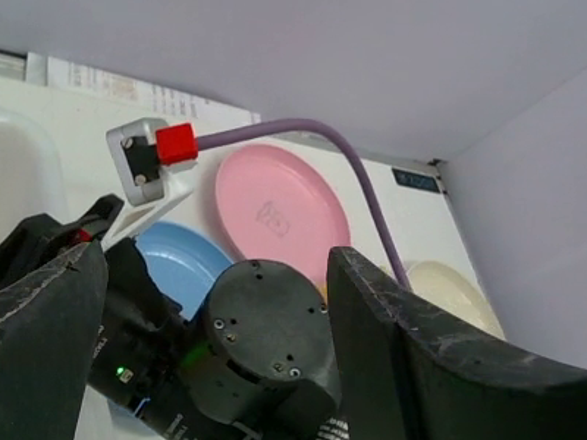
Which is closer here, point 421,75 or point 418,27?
point 418,27

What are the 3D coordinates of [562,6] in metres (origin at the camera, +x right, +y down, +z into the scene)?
(0.342, -0.273, 0.757)

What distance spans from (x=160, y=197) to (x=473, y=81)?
69.4cm

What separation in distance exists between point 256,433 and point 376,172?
0.67 m

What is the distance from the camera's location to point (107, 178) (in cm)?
59.6

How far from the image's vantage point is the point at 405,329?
0.301 ft

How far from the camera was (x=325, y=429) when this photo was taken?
0.28 m

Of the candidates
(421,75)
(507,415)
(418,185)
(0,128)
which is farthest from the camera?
(418,185)

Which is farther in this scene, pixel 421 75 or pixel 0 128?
pixel 421 75

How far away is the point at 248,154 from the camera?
733 mm

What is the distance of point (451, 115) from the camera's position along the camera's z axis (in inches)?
36.46

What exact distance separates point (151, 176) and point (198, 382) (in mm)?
100

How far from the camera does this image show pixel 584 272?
865 millimetres

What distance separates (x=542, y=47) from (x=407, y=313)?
2.739 ft

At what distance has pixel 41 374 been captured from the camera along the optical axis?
0.10 metres

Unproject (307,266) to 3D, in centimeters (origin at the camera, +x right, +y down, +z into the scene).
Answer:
(1.5, 5.6, 70.8)

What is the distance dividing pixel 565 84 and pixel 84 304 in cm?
93.9

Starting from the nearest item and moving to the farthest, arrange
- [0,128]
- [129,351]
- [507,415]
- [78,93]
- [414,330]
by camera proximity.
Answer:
[507,415], [414,330], [129,351], [0,128], [78,93]

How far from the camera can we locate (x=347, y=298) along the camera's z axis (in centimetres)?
12.4

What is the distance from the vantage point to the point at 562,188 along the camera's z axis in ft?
2.96

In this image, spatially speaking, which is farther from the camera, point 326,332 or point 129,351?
point 129,351

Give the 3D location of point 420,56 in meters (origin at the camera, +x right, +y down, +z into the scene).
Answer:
(0.169, -0.220, 0.782)

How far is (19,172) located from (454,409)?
1.384 ft
